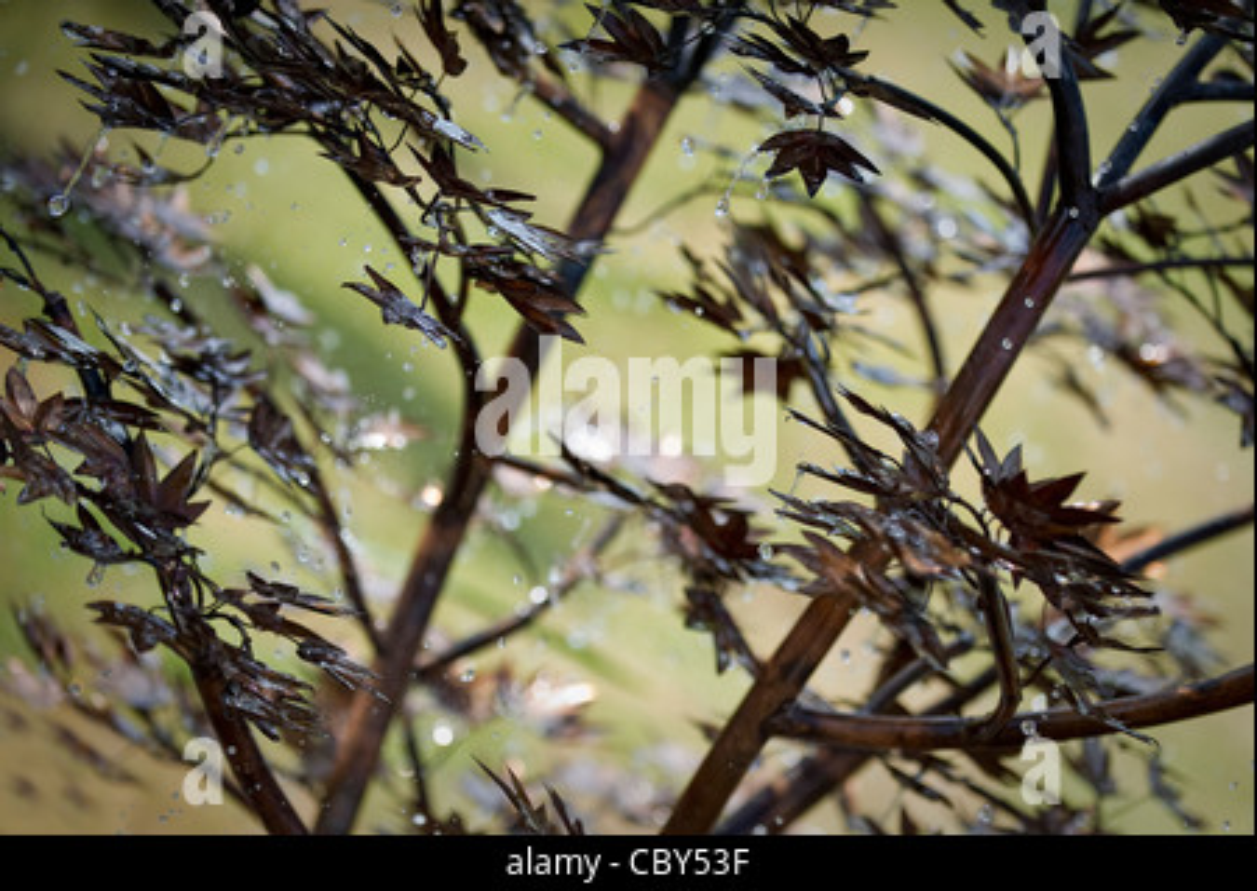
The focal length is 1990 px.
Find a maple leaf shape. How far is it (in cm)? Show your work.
Pixel: (814, 157)
Opposite edges: (761, 149), (881, 171)
Apparent span = sqrt((881 - 761)^2 + (171 - 149)^2) = 122 px
Actual span: about 6.0 cm
Depth = focal length * actual span / apparent span = 1990 * 6.0 / 122 = 97.9 cm
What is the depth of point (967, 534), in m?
0.942
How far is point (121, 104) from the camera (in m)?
1.043
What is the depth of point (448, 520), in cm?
131.0
